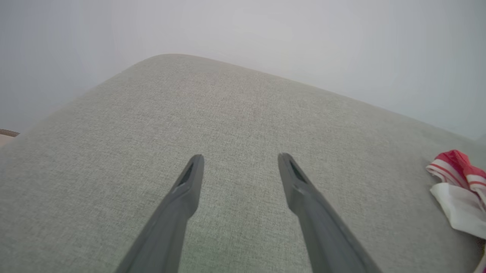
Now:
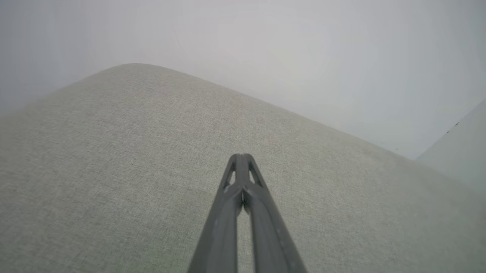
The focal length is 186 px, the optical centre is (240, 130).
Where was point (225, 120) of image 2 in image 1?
[264, 106]
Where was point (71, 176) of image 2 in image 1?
[118, 173]
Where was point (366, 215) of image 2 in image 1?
[439, 208]
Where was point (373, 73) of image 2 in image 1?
[428, 41]
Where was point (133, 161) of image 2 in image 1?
[176, 155]
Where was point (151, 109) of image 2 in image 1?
[187, 99]
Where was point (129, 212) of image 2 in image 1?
hidden
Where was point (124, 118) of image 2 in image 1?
[162, 111]
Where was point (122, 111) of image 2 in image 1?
[160, 103]
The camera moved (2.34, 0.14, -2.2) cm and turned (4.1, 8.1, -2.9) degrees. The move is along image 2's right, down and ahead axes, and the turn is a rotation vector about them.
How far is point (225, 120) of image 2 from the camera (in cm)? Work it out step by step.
In image 1: (264, 106)
Lens distortion: small
With the camera's turn undone = (264, 106) rotated by (-4.1, -8.1, 2.9) degrees = (238, 120)
Parallax in x = 238 - 225 = 13 px
Pixels from centre = 238 - 240 = -2 px
Depth = (focal length · move right - pixels from centre · move ahead) / parallax = (186 · 2.34 - (-2) · (-2.2)) / 13 = (435.24 - 4.4) / 13 = 430.84 / 13 = 33.1 cm
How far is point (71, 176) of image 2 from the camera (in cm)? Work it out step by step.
In image 1: (118, 173)
Lens distortion: too large to triangulate
Depth by eye ≈ 17.2 cm
